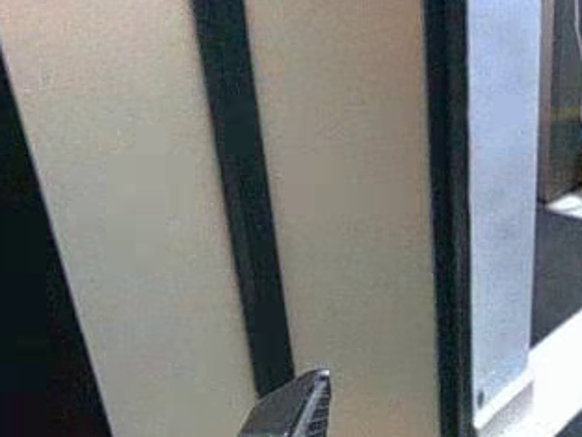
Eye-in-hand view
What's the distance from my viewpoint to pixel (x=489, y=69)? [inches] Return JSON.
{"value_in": 41.5}
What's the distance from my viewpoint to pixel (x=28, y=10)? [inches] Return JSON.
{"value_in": 29.0}
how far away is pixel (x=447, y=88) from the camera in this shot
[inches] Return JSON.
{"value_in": 39.8}
